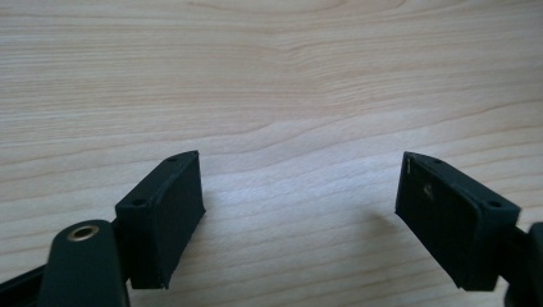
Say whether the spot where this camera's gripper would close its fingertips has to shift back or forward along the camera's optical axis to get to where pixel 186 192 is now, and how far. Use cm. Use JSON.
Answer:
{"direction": "back", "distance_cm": 3.5}

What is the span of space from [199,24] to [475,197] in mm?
154

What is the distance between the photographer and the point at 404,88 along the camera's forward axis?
144 millimetres

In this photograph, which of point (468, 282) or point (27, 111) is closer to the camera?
point (468, 282)

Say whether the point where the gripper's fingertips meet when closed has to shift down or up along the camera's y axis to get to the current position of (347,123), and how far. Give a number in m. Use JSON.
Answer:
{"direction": "up", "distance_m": 0.022}

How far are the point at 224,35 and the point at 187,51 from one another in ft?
0.078

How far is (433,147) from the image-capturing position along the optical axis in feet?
0.415

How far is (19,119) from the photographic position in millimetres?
118

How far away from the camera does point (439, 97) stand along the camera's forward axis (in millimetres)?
143

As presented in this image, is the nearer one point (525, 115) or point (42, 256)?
point (42, 256)

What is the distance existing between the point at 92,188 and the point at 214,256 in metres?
0.054

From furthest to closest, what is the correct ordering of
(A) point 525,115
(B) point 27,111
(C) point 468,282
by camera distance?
(A) point 525,115 > (B) point 27,111 > (C) point 468,282

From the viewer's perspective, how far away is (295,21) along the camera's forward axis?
166mm

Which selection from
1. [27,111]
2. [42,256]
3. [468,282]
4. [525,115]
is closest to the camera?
[468,282]

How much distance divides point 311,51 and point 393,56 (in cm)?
4.7

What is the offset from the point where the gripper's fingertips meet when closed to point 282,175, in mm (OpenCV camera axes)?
(-5, 2, 0)

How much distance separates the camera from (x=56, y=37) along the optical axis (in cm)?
14.4

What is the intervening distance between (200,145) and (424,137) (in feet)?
0.335

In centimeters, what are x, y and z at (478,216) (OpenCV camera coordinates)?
(4.6, 1.4, 6.1)

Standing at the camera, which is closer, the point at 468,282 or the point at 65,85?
the point at 468,282

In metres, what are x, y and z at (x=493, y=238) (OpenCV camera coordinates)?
(0.050, 0.019, 0.062)

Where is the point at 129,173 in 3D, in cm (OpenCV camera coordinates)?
(-5.6, 0.8, 10.9)

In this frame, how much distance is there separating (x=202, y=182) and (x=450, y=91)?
134 mm

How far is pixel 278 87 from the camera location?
0.138m

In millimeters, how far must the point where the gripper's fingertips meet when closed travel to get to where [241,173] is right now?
22

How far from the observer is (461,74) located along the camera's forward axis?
15.3cm

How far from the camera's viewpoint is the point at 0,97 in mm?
123
